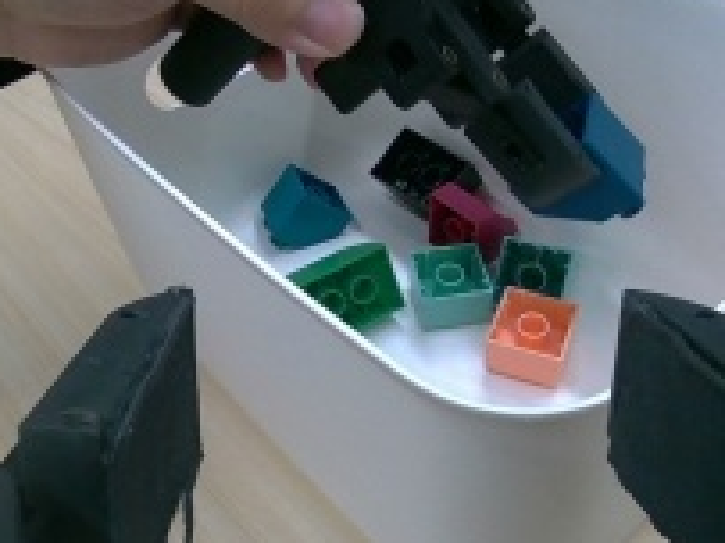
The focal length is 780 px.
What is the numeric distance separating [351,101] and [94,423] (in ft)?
0.621

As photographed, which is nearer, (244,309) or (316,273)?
(244,309)

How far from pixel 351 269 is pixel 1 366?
0.585ft

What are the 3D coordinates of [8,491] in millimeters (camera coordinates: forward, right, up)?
(66, -31, -19)

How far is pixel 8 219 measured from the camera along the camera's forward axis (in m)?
0.447

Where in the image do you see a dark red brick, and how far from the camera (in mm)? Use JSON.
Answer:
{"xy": [473, 216], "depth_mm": 360}

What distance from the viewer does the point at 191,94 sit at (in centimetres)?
28.2

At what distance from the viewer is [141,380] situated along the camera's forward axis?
0.078 meters

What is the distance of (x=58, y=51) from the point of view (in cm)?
25.7

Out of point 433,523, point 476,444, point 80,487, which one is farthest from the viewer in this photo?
point 433,523

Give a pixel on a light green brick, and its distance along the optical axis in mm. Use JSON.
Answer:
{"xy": [448, 291], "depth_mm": 345}

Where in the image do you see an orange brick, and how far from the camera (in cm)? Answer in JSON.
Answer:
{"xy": [530, 341], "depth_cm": 32.8}

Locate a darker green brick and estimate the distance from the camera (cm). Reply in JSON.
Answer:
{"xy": [351, 284], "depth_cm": 34.2}

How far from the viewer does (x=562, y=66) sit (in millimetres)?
259

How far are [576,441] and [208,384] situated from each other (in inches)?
8.64

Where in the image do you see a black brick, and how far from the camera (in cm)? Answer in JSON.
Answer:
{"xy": [423, 158], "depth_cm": 40.0}

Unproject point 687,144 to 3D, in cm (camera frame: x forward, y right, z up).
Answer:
(29.7, 12.2, 4.8)

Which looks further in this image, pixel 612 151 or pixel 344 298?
pixel 344 298

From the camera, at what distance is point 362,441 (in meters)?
0.212

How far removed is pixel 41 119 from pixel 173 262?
0.307 meters

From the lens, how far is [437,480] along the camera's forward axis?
19.2 cm

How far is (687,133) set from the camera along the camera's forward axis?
29.5 centimetres
